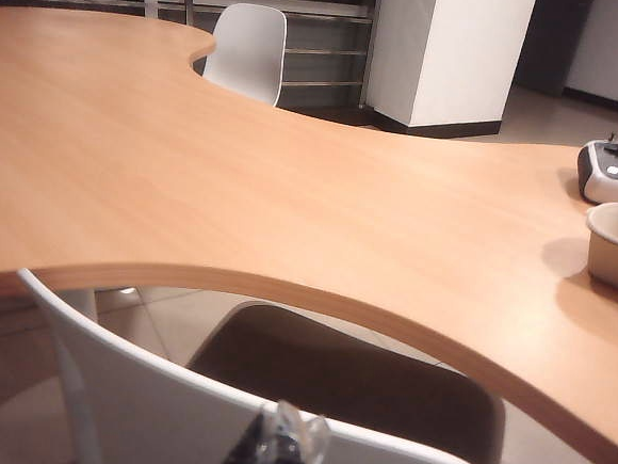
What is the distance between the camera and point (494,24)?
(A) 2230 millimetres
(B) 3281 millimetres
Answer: (B) 3281 millimetres
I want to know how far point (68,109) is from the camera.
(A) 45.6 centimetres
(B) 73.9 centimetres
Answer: (B) 73.9 centimetres
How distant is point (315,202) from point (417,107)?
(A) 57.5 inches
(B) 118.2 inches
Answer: (B) 118.2 inches
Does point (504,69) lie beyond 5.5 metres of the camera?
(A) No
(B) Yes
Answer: (A) No
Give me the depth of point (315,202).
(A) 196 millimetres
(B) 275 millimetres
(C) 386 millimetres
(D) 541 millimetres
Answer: (D) 541 millimetres
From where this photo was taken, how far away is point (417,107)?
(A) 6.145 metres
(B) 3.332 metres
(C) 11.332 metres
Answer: (B) 3.332 metres
